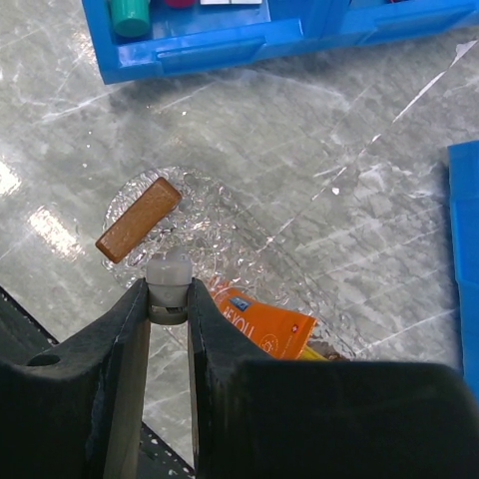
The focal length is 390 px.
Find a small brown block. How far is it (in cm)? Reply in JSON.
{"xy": [161, 197], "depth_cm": 23.9}
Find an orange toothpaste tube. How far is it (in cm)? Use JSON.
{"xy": [280, 331], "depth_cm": 18.2}
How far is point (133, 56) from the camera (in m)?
0.257
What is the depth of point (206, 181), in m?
0.322
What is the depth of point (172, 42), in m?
0.258
